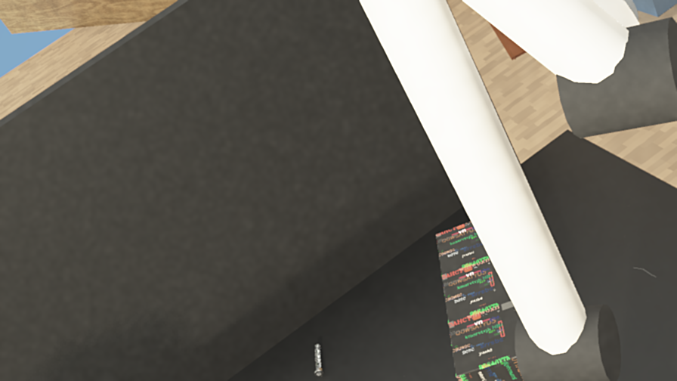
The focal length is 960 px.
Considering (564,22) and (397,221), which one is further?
(397,221)

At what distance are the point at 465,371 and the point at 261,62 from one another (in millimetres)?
491

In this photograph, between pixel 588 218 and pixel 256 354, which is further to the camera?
pixel 256 354

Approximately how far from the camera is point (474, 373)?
792 mm

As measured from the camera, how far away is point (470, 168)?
0.543 meters

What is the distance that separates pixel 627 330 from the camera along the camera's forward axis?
83.5cm

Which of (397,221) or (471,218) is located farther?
(397,221)

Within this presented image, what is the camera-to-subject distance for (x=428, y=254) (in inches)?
40.66

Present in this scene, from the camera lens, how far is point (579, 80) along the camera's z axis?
487 mm

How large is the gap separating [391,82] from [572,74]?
73.1 cm

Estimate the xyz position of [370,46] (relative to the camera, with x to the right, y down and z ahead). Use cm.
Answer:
(3.9, -17.7, 118.0)

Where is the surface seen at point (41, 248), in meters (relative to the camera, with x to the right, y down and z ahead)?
(-0.342, 0.067, 1.106)

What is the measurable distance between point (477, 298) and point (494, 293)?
16mm

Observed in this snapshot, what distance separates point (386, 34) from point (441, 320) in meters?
0.502

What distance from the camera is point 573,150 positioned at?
41.52 inches

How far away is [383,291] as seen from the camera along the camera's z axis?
40.20 inches

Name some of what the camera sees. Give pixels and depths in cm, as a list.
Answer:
- bolt (318, 361): 97.4 cm

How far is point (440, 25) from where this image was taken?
1.626 feet
